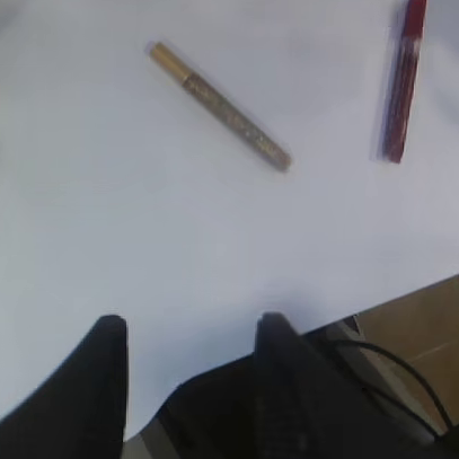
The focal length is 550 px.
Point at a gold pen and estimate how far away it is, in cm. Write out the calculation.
Location: (195, 85)
Edges: (153, 47), (287, 167)
Size in the image = √((287 - 153)² + (167 - 47)²) = 180 px
Physical size ≈ 12.7 cm
Distance = focal length × physical size / size in the image = 550 × 12.7 / 180 = 38.8 cm
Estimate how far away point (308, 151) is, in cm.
41.4
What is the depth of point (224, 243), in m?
0.402
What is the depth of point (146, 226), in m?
0.390
